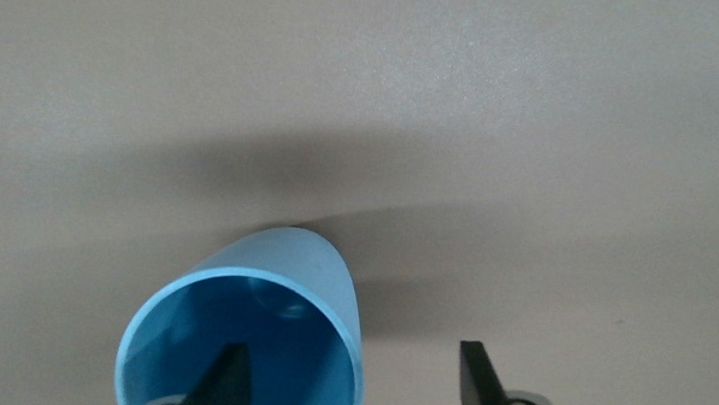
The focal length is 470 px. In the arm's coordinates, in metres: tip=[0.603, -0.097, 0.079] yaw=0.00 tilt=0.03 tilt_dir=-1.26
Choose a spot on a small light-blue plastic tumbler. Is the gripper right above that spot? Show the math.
Small light-blue plastic tumbler: pixel (311, 386)
Going straight down, the gripper lands at: (354, 359)
Error right in the picture ≈ -0.020 m
Error up in the picture ≈ -0.027 m
Picture right, in the arm's axes = (cos(yaw), sin(yaw)) = (cos(0.00), sin(0.00)) = (1.000, 0.000)
Picture up, in the arm's axes = (-sin(yaw), cos(yaw)) = (0.000, 1.000)
Move = error right · picture right + error up · picture up = -0.020 · (1.000, 0.000) + (-0.027) · (0.000, 1.000) = (-0.020, -0.027) m
Target = tip + move = (0.603, -0.097) + (-0.020, -0.027) = (0.583, -0.124) m
Length of the move = √((-0.020)² + (-0.027)²) = 0.034 m
Lined up (within 0.02 m)? 0.034 ≥ 0.02, so no
